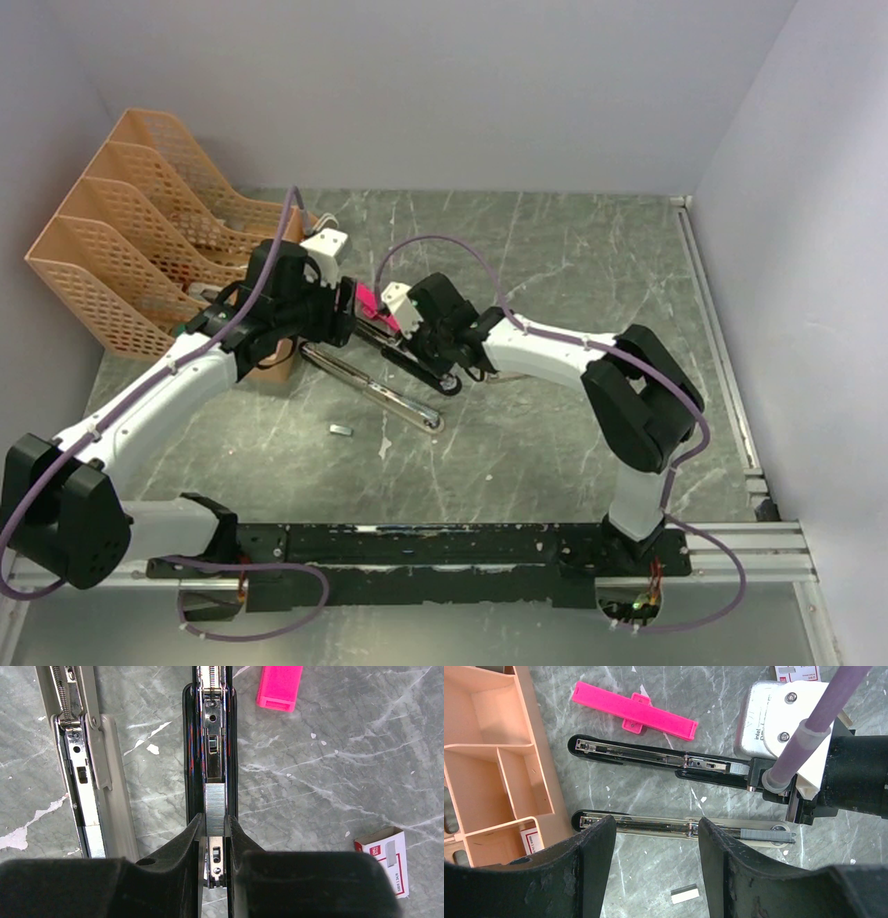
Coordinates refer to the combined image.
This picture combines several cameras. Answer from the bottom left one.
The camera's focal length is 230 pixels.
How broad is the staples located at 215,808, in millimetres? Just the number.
13
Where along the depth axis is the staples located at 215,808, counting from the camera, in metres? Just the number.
0.146
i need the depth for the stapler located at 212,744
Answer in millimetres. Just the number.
139
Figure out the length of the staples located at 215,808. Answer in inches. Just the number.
1.4
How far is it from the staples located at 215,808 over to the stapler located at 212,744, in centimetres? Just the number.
4.0
